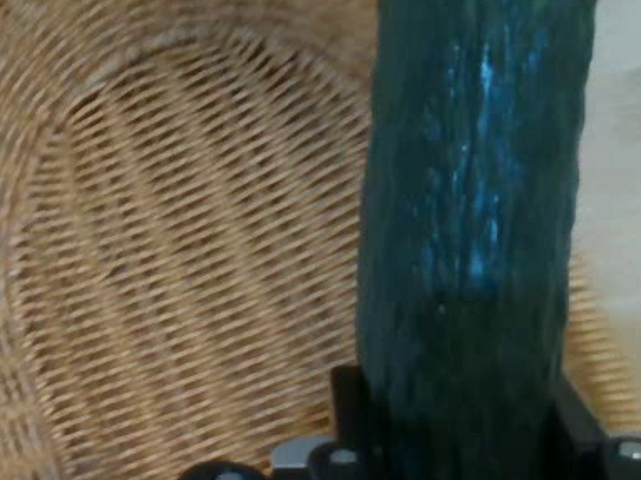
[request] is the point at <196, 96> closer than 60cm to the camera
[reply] Yes.
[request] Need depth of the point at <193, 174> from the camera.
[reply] Approximately 38.3cm.
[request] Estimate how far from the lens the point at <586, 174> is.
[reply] Depth: 33.9cm.
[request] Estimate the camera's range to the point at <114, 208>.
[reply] The camera is 39.5cm from the point at <114, 208>.
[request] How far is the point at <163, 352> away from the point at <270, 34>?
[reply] They're about 12.7cm apart.
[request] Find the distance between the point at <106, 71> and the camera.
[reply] Around 39.3cm.
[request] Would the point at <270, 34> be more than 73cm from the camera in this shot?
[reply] No.
